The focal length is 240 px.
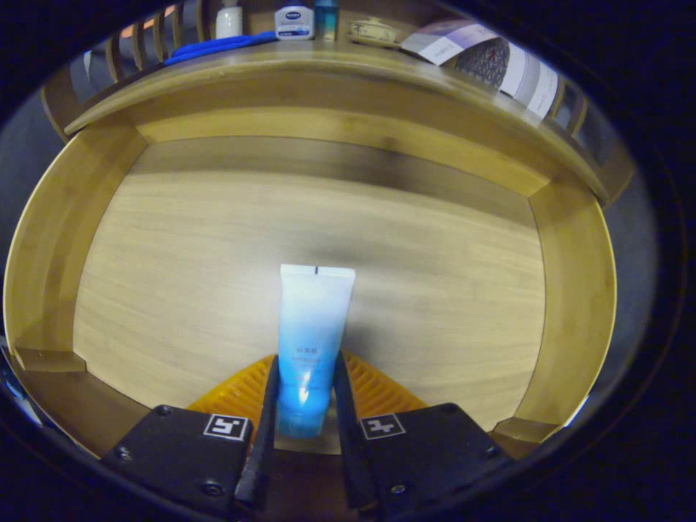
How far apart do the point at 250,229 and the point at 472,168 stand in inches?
9.49

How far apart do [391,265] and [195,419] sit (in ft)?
0.547

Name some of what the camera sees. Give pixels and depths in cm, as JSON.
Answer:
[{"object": "open wooden drawer", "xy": [304, 239], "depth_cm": 17.7}, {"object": "white-to-blue tube", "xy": [312, 341], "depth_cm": 11.7}]

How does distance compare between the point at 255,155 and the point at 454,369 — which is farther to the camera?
the point at 255,155

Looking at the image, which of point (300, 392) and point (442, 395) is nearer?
point (300, 392)

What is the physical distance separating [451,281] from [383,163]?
0.142 meters

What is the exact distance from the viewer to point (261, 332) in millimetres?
150

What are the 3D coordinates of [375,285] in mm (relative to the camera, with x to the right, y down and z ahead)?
(20, 20, 175)

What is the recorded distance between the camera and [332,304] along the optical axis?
11.9cm

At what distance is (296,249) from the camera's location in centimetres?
17.3

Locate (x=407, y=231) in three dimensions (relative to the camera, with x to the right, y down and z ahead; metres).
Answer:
(0.051, -0.028, 0.194)

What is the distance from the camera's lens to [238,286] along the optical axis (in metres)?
0.157

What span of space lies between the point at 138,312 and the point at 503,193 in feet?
1.337

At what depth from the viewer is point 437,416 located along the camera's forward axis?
6.6 centimetres

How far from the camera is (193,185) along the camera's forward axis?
17.6 cm

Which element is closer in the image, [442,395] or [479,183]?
[442,395]

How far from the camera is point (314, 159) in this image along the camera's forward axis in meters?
0.206

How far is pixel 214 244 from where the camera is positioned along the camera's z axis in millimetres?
163
